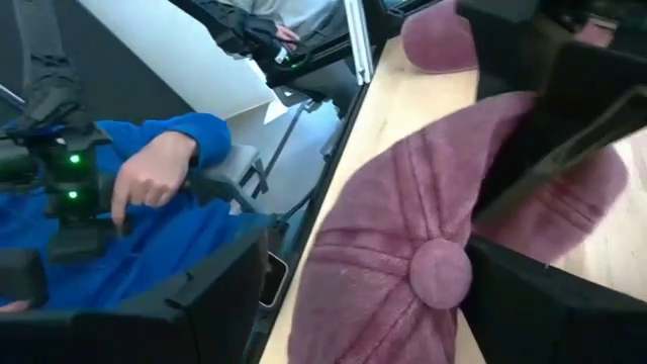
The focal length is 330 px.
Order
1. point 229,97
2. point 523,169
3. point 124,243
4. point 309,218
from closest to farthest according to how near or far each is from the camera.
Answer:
point 523,169 < point 309,218 < point 124,243 < point 229,97

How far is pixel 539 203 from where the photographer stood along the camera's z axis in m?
0.125

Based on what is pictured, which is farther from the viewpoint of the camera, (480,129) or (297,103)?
(297,103)

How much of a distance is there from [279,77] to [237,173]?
8.86 inches

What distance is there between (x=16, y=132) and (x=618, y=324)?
514 millimetres

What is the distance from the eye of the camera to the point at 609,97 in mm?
88

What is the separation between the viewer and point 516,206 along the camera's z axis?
0.409ft

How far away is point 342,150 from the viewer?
40.7 cm

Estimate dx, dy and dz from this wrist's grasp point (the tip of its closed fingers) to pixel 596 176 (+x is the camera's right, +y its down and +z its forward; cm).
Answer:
(8.8, -2.0, 1.0)

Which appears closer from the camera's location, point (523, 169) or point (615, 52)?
point (615, 52)

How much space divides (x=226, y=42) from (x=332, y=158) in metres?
0.385

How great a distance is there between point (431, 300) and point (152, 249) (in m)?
0.636

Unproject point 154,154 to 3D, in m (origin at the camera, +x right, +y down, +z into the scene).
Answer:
(-0.270, -0.043, 0.502)

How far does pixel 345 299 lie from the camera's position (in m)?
0.087

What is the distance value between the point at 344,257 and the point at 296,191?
1845 millimetres

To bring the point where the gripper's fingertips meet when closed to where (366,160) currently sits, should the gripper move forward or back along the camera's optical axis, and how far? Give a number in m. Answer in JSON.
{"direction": "forward", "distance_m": 0.257}

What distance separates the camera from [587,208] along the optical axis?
123 millimetres

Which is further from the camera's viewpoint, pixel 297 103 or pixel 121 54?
pixel 121 54

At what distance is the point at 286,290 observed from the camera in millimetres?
307

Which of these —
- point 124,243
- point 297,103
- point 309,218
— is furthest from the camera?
point 297,103

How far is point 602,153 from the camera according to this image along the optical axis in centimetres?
11.6

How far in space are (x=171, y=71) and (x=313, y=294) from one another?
2511mm

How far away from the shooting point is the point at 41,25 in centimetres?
40.6

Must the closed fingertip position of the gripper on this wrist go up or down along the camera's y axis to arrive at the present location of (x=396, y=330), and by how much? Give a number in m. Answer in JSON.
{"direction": "down", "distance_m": 0.019}

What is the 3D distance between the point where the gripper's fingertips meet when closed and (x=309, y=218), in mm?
251

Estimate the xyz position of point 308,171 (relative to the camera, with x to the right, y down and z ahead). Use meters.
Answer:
(-0.123, -0.063, 1.984)

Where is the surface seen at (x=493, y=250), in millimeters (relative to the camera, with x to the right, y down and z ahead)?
(43, 18, 85)
